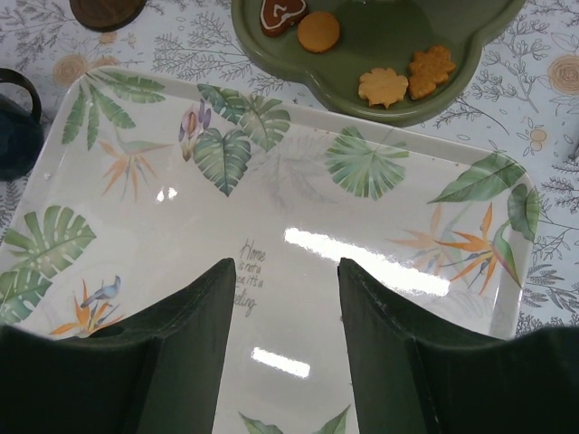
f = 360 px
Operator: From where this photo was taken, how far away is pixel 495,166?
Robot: Pixel 495,166 sits about 29.6 centimetres away.
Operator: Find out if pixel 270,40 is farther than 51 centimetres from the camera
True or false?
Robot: False
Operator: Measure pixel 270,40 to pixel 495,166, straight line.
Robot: The distance is about 24.1 centimetres.
